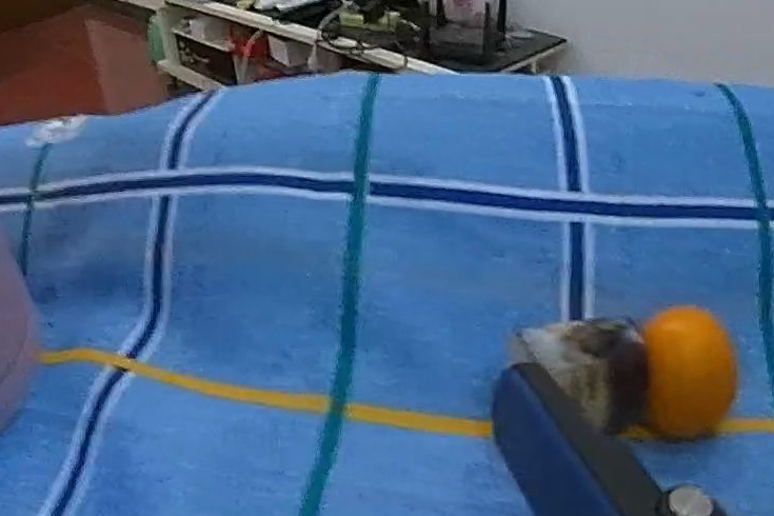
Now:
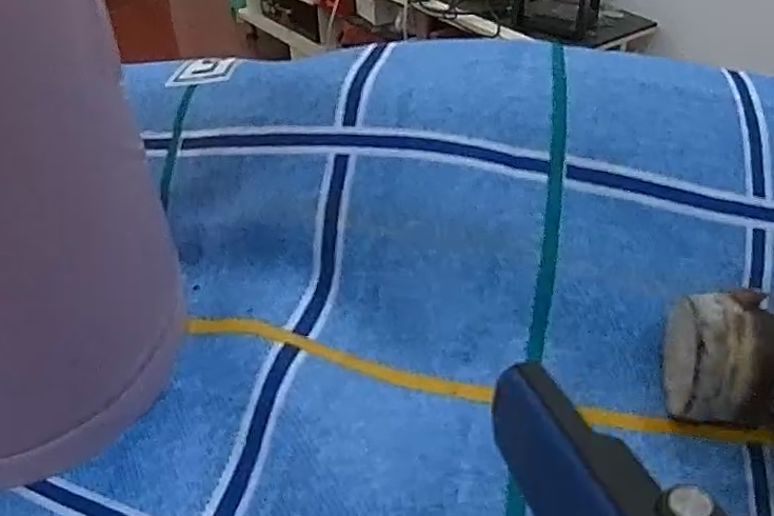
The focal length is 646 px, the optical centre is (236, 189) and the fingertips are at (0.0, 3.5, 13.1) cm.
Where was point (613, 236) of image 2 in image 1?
[419, 244]
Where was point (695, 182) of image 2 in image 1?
[504, 185]
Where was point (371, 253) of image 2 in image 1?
[193, 280]
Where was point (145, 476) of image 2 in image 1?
out of view
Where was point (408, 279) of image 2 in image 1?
[226, 301]
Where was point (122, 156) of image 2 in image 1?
out of view
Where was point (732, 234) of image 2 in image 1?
[546, 230]
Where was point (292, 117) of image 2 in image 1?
[125, 165]
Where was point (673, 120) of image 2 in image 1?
[482, 129]
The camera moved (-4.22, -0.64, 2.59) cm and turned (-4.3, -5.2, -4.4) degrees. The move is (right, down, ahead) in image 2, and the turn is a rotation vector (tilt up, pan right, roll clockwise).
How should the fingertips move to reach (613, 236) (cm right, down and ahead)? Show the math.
In image 1: (419, 244)
Lens distortion: too large to triangulate
Estimated depth: about 18.3 cm
Right of the camera: about 12.2 cm
Down from the camera: about 1.5 cm
Offset = (right, down, depth) - fingertips = (12.2, 1.5, 18.3) - (0.0, 3.5, 13.1) = (12.2, -2.0, 5.2) cm
Between the fingers? no
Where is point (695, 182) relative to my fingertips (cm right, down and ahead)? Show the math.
In image 1: (504, 185)
Lens distortion: too large to triangulate
Estimated depth: about 17.9 cm
Right of the camera: about 15.6 cm
Down from the camera: about -0.2 cm
Offset = (right, down, depth) - fingertips = (15.6, -0.2, 17.9) - (0.0, 3.5, 13.1) = (15.6, -3.7, 4.8) cm
Between the fingers? no
